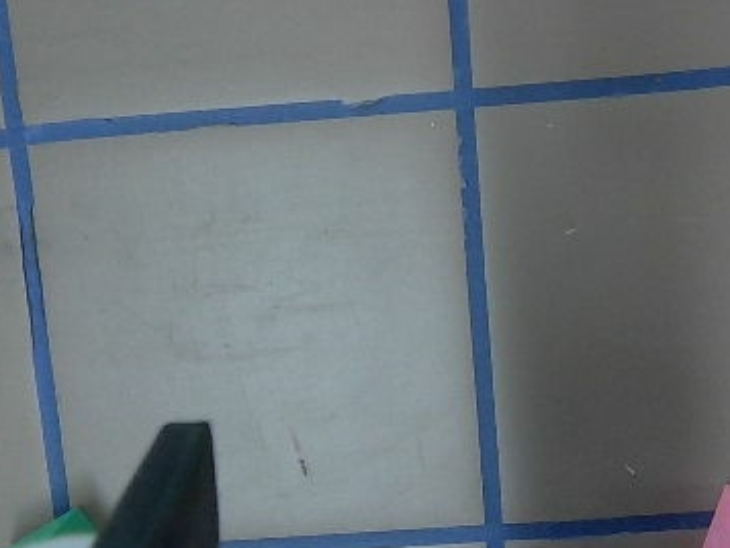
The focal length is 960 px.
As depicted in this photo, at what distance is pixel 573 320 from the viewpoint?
0.501 meters

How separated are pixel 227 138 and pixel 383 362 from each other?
0.144 meters

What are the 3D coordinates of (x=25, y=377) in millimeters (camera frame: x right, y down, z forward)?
(-184, 55, 538)

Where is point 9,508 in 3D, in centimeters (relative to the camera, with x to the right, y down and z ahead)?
(-19.6, 12.9, 55.4)

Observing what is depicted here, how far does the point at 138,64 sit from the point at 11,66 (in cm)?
6.7

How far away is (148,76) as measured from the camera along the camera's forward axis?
0.500 meters

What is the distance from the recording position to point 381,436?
0.524 metres

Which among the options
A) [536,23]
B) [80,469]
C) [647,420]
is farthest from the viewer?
[80,469]

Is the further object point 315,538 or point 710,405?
point 315,538

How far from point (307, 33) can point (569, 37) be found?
13.4cm

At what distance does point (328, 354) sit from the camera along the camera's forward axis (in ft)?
1.701

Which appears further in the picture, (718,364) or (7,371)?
(7,371)

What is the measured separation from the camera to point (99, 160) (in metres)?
0.511

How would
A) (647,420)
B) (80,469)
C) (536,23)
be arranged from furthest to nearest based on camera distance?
1. (80,469)
2. (647,420)
3. (536,23)

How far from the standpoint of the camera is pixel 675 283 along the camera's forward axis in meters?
0.491

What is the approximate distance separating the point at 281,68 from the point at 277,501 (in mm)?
235

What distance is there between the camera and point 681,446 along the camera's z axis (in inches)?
19.98

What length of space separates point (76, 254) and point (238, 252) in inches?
3.42

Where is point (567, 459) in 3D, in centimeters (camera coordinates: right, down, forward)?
(10.9, 9.9, 51.5)

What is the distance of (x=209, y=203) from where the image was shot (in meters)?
0.510

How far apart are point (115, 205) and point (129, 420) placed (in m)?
0.118

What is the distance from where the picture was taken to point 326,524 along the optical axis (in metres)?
0.536
